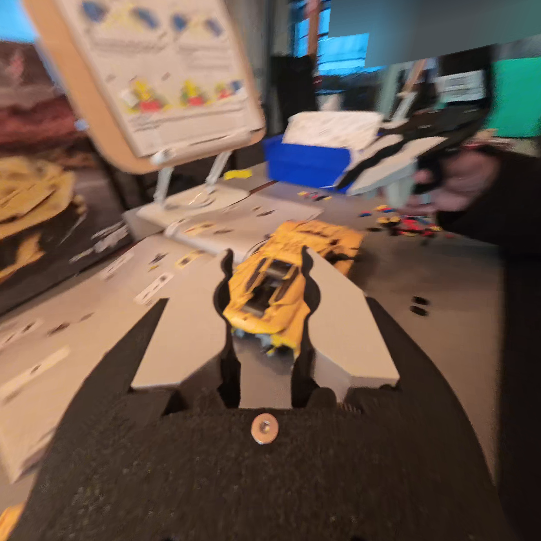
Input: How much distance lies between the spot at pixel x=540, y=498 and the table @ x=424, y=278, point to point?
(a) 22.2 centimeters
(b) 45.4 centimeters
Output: a
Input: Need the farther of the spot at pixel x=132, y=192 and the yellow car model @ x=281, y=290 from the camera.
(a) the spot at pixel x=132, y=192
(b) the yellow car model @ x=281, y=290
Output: a
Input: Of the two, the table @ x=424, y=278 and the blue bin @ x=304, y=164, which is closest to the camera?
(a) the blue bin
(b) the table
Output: b
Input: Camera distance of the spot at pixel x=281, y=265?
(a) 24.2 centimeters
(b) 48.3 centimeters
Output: a
